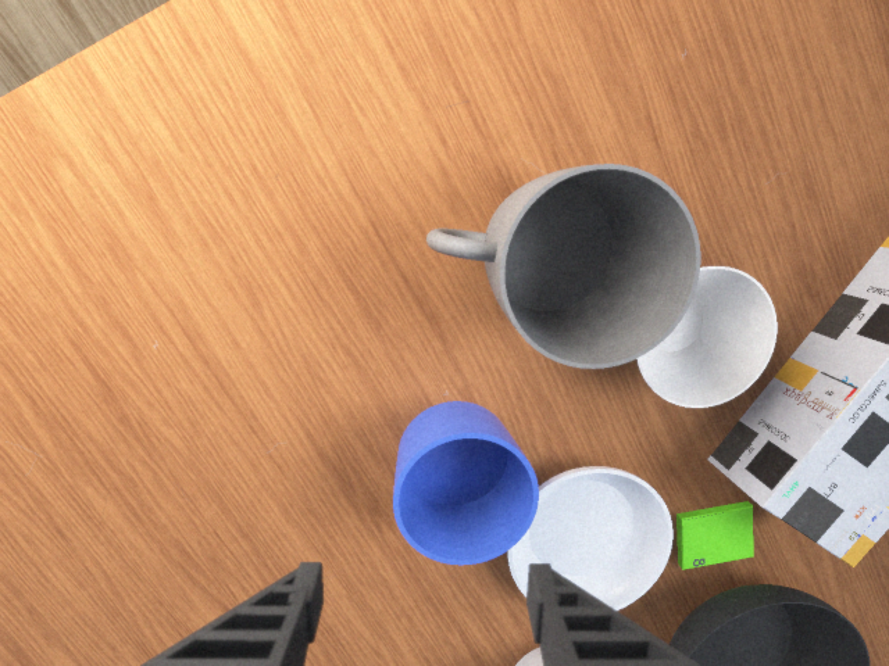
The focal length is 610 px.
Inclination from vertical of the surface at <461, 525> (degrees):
4°
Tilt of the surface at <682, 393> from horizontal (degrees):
65°
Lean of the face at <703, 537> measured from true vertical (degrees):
90°
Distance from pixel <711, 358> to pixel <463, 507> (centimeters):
18.5 cm
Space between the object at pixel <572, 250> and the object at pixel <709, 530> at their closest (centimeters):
16.9 cm
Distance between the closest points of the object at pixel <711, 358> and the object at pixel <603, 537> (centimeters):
6.2 cm
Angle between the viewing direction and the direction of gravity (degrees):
15°
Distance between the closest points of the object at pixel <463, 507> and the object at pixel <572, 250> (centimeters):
5.8 cm
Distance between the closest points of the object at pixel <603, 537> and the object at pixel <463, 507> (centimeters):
1.1 cm
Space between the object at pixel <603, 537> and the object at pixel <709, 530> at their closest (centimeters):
1.6 cm
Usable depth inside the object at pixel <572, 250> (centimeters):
9.0 cm
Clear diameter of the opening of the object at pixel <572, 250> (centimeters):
9.1 cm
